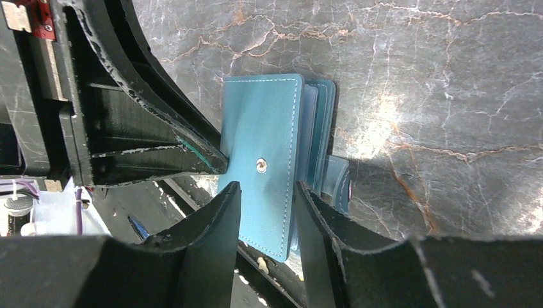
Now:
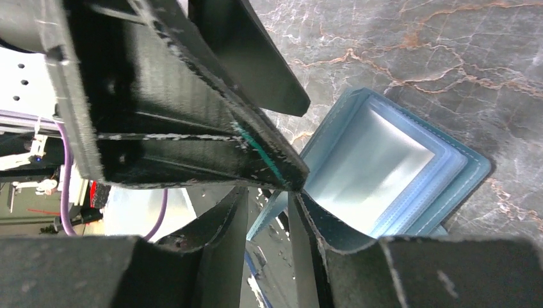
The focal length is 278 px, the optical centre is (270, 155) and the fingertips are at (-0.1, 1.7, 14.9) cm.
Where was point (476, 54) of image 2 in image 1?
[280, 16]
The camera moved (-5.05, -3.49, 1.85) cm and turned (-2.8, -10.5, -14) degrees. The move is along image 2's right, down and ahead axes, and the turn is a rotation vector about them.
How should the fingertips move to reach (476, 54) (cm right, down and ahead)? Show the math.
In image 1: (280, 16)
Lens distortion: small
With the camera's turn undone = (280, 16) rotated by (2.8, 10.5, 14) degrees = (370, 7)
Disparity in x = 370 − 476 = -106 px
Pixels from centre = 370 − 270 = 100 px
Depth = (focal length × move right − pixels from centre × move ahead) / disparity = (278 × (-5.05) − 100 × 1.85) / (-106) = (-1403.9 − 185) / (-106) = -1588.9 / (-106) = 15.0 cm
Right of the camera ≈ 11.3 cm
Down from the camera ≈ -5.5 cm
Offset = (right, down, depth) − fingertips = (11.3, -5.5, 15.0) − (-0.1, 1.7, 14.9) = (11.4, -7.2, 0.1) cm
Between the fingers? no
